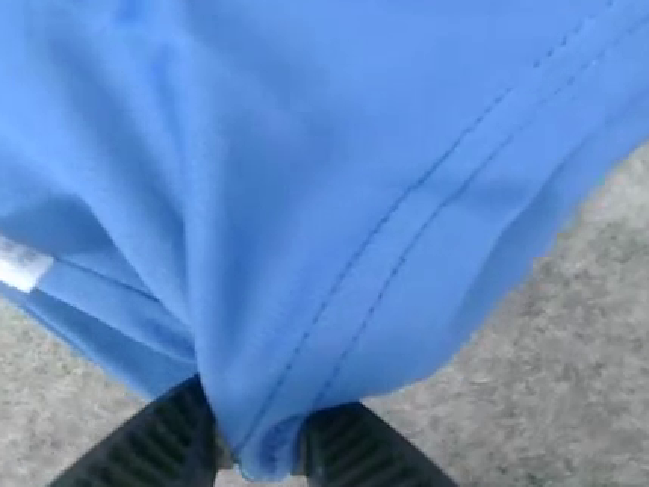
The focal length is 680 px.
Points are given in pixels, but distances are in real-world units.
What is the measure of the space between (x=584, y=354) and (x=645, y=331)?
1.4cm

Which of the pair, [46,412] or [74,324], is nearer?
[74,324]

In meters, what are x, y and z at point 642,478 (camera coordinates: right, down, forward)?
(0.080, 0.059, 0.174)

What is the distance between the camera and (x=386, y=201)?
13.6 cm

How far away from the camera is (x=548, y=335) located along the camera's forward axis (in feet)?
0.52

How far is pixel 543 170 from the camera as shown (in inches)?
5.24

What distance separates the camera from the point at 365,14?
0.412ft

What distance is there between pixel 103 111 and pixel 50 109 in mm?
10

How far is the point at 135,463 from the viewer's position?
97 millimetres

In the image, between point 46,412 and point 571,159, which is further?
point 46,412

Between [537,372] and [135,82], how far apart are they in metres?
0.11

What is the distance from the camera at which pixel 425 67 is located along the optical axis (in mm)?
129

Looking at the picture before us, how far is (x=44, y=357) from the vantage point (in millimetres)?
166

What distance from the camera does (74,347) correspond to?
0.15m

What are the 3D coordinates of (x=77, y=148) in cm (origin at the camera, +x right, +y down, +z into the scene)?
(-4.9, -1.9, 13.5)

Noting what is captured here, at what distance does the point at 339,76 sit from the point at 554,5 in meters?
0.04

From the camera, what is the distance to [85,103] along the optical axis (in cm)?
13.3

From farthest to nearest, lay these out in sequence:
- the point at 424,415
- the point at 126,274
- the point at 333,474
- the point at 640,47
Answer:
1. the point at 424,415
2. the point at 126,274
3. the point at 640,47
4. the point at 333,474

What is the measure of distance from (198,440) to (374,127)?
0.07m

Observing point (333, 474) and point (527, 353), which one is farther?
point (527, 353)

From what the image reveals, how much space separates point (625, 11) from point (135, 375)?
122mm

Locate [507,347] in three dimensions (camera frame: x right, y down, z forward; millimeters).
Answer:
(43, 24, 161)

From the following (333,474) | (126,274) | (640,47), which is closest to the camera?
(333,474)
